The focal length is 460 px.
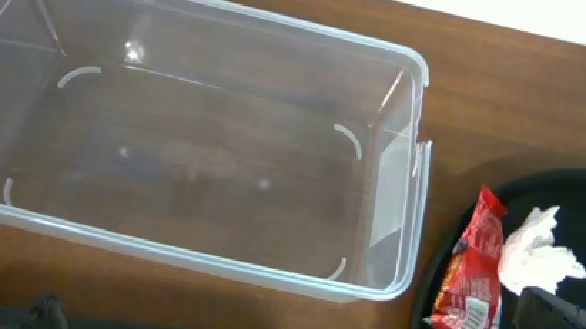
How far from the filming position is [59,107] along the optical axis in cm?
39.2

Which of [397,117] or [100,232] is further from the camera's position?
[397,117]

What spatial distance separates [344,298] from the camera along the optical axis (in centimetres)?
32.1

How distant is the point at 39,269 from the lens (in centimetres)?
33.5

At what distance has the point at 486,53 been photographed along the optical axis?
0.486m

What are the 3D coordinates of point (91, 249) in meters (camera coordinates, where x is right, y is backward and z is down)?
(-0.150, -0.346, 0.064)

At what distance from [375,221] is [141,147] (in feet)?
0.657

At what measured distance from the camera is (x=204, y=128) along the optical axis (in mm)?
401

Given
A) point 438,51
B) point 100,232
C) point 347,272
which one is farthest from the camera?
point 438,51

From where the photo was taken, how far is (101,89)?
0.405 metres

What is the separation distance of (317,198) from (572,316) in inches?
12.23

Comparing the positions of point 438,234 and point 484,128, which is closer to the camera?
point 438,234

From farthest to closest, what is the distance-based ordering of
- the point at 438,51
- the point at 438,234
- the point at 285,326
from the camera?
1. the point at 438,51
2. the point at 438,234
3. the point at 285,326

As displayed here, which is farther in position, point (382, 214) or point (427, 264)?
point (427, 264)

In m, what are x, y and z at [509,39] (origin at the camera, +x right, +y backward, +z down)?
(0.237, -0.500, -0.137)

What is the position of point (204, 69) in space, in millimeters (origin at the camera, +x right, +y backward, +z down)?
(-78, -408, -85)

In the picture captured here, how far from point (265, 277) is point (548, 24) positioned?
434 millimetres

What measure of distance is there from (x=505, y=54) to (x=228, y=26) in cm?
30.7

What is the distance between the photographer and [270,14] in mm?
344

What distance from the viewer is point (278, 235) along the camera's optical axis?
36.9 centimetres

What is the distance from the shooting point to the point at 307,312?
34.7 centimetres

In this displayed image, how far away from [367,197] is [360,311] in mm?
92

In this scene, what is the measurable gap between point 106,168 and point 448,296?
11.17 inches
